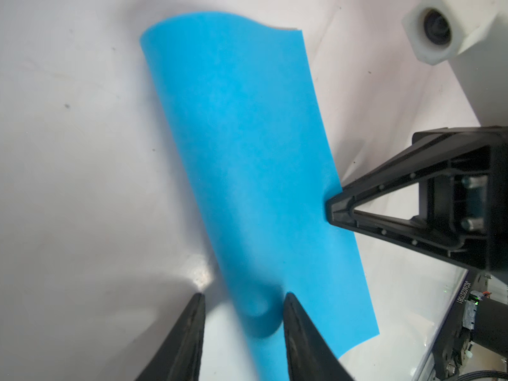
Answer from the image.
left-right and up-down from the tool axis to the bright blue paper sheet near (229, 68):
0.5 cm left; 8.9 cm up
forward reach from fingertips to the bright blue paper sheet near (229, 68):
3.3 cm
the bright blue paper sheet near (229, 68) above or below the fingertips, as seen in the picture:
above
